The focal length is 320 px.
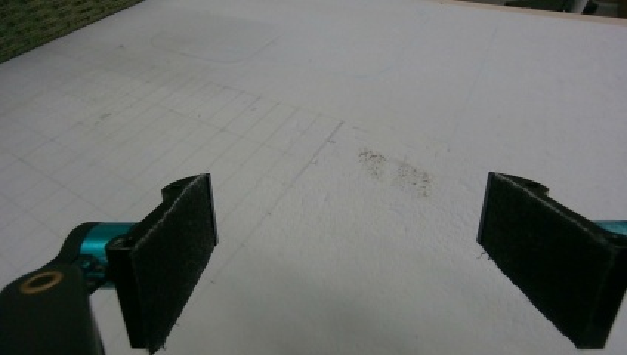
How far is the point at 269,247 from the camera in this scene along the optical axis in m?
0.170

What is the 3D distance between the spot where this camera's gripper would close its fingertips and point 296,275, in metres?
0.065

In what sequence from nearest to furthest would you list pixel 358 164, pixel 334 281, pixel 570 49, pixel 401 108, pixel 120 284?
1. pixel 120 284
2. pixel 334 281
3. pixel 358 164
4. pixel 401 108
5. pixel 570 49

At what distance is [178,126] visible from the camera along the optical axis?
0.250m

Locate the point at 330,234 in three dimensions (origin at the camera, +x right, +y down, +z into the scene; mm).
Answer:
(9, 31, 174)

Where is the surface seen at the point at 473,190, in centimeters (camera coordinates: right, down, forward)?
(9.4, 0.8, 18.7)

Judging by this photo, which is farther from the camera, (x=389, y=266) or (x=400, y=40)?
(x=400, y=40)

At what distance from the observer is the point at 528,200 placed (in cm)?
7.8

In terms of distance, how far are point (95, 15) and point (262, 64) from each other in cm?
28.6

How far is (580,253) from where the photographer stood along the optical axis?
0.211ft

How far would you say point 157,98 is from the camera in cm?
28.1

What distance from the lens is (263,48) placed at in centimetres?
33.3

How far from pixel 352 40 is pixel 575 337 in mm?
317

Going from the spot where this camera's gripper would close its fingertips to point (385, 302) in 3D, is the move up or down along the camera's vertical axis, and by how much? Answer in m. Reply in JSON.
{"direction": "down", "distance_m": 0.051}

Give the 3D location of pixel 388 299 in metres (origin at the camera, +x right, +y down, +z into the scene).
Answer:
(0.034, 0.056, 0.147)

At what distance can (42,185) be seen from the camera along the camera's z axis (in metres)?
0.215

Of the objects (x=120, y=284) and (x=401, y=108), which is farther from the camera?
(x=401, y=108)

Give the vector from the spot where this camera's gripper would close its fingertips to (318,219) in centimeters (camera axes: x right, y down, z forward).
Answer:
(-0.6, 1.7, 6.8)

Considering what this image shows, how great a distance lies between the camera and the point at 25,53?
0.369m

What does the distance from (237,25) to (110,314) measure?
335 mm

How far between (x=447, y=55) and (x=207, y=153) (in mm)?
232

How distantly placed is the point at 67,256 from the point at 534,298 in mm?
109

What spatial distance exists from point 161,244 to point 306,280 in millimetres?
98

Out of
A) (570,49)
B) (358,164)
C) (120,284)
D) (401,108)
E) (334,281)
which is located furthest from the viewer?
(570,49)

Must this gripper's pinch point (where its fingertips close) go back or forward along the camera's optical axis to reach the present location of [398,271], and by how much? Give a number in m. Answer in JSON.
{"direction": "forward", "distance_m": 0.044}

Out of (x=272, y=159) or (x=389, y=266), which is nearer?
(x=389, y=266)

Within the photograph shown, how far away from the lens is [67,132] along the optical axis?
255mm
